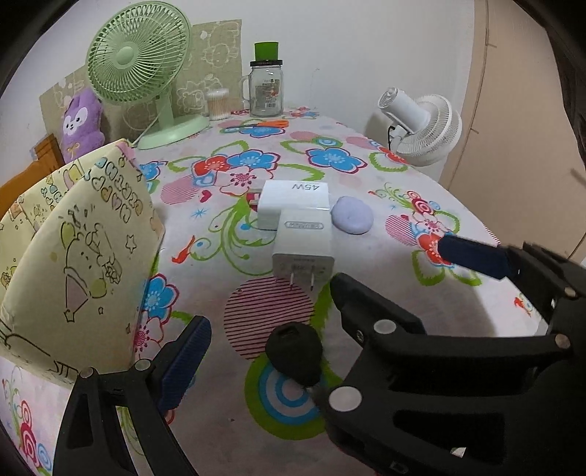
Range to the black adapter at (294, 354) in centimeters? Tell me briefly.
About 11.6 centimeters.
Range to the white charger at (303, 244) in centimeters? Tell me briefly.
About 14.3 centimeters.
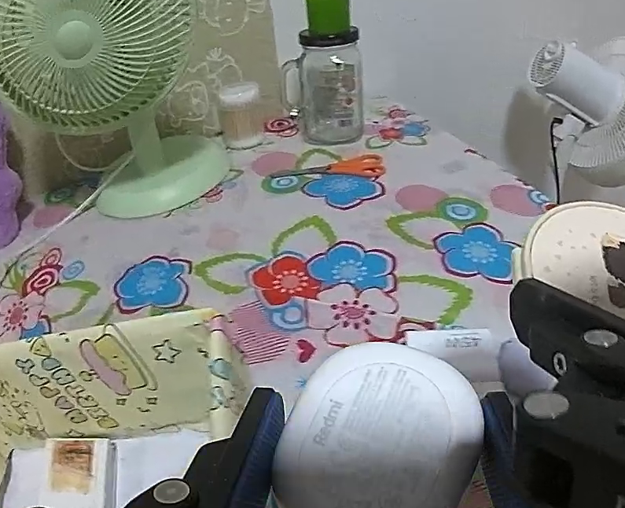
Range to pixel (335, 70) in centimeters? Tell me briefly.
About 53.8 centimeters.
Range to the white rounded Redmi case at (378, 452) in centimeters? Tell me briefly.
About 9.6 centimeters.
